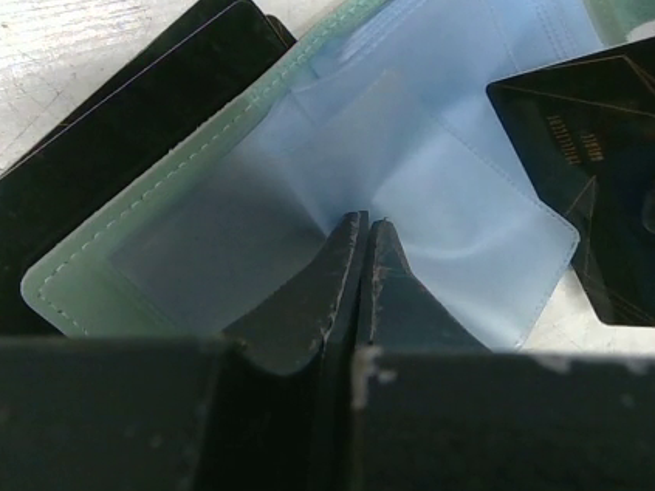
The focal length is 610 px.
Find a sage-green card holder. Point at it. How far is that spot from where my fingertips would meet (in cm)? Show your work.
Where the fingertips would meet: at (368, 232), depth ≈ 14.9 cm
Sage-green card holder: at (121, 278), depth ≈ 13.0 cm
Forward = object depth - fingertip depth = 13.0 - 14.9 = -1.9 cm
Right of the fingertips ≈ -5.2 cm
Down from the fingertips ≈ 0.8 cm
Total distance = √(forward² + right² + down²) = √((-1.9)² + (-5.2)² + 0.8²) = 5.6 cm
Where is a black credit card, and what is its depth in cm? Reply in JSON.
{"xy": [603, 123], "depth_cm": 14.5}
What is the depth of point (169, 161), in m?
0.132
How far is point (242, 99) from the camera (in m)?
0.138
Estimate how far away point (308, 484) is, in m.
0.063
